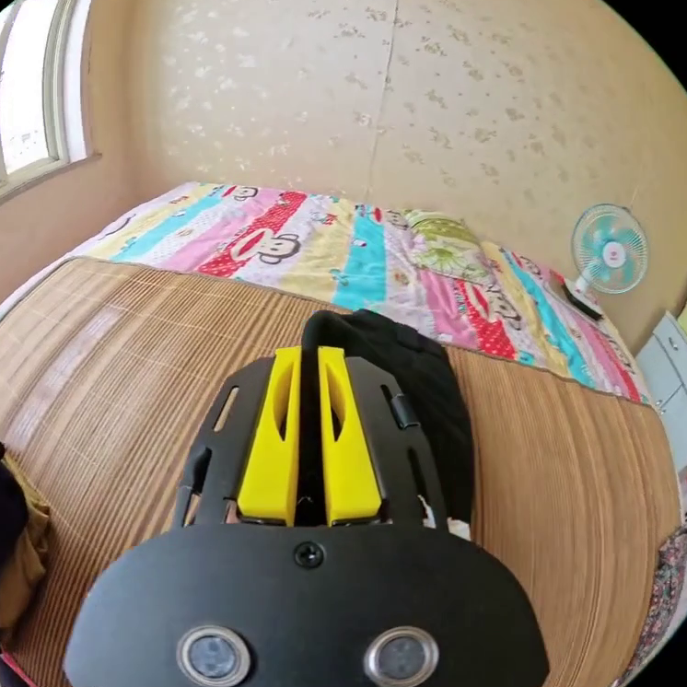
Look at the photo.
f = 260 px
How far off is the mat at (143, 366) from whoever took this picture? I'd say 27.6 cm.
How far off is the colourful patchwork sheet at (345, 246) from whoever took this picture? I'd say 68.7 cm.
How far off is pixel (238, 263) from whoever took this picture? I'd say 50.9 cm.
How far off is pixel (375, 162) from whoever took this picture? I'd say 93.6 cm.
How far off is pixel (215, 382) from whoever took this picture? I'd say 28.7 cm.
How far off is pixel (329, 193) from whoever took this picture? I'd say 103.9 cm.
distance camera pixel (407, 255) 74.2 cm.
